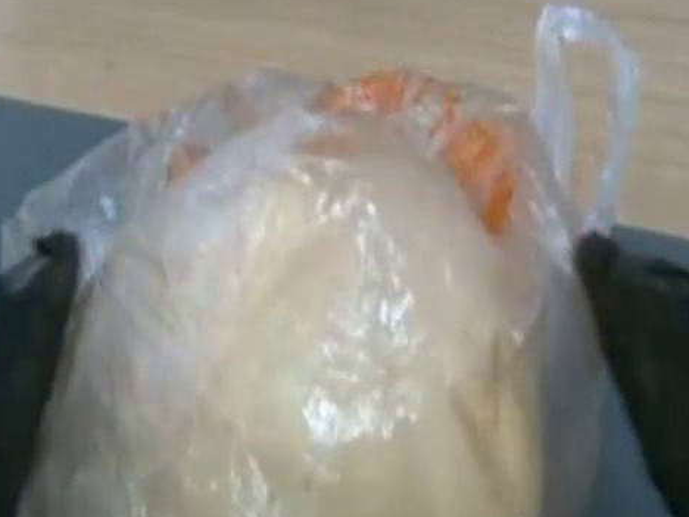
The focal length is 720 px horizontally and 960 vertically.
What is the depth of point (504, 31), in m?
0.291
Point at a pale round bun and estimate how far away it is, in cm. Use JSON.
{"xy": [283, 511], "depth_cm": 8.8}
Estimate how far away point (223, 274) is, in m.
0.101
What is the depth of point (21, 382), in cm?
10.2
